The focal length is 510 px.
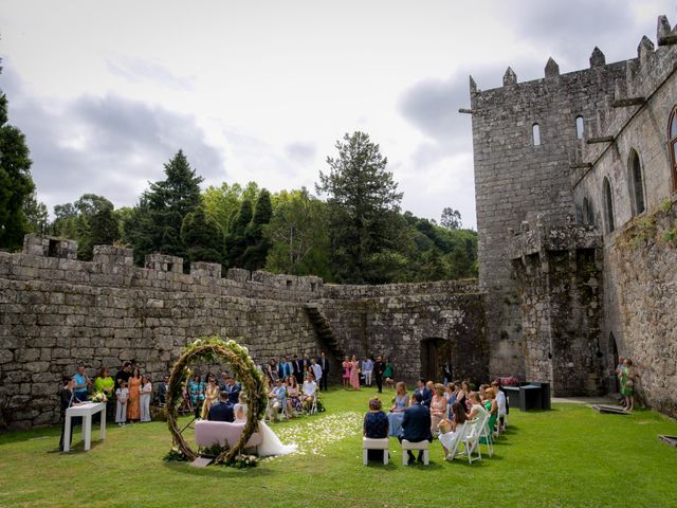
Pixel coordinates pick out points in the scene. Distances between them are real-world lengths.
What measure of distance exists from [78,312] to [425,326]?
45.7 feet

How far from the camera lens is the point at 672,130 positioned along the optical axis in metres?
11.9

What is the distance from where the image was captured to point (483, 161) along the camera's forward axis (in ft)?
73.6

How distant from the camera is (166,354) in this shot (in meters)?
14.1

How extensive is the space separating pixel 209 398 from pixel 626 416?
33.0ft

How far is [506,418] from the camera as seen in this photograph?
502 inches

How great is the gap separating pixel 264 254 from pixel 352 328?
1932 centimetres

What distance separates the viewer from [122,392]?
39.3ft

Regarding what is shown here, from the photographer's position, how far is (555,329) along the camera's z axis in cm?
1661

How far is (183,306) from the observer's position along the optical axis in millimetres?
14836

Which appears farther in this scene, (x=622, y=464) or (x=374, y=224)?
(x=374, y=224)

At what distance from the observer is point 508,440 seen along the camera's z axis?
10.3 metres

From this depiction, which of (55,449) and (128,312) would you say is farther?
(128,312)

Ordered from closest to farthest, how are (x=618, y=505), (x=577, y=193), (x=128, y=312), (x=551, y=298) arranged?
(x=618, y=505) < (x=128, y=312) < (x=551, y=298) < (x=577, y=193)

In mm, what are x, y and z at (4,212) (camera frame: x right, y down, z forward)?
(-16022, -2006, 24578)

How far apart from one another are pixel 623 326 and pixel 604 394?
8.88 ft

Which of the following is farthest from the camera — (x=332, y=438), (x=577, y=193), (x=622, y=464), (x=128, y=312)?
(x=577, y=193)

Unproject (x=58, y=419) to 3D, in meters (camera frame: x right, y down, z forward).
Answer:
(-6.21, 3.68, 11.37)

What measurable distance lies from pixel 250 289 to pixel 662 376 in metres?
13.1

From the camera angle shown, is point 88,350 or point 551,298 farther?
point 551,298

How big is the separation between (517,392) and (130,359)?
10.5 metres

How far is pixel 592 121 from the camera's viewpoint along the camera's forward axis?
59.8 ft

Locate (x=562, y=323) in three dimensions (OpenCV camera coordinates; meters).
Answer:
(7.27, 2.25, 16.64)
